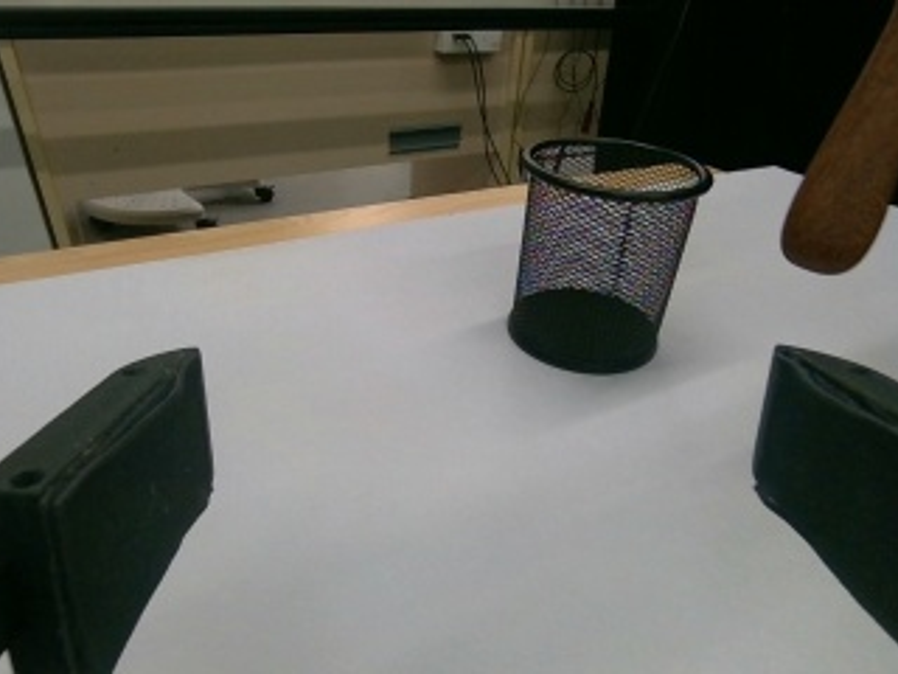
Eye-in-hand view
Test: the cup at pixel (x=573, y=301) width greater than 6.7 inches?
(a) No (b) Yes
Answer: (a)
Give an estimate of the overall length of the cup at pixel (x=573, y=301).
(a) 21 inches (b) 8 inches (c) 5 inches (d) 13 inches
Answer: (c)
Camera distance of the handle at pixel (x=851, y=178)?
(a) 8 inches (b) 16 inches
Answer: (a)
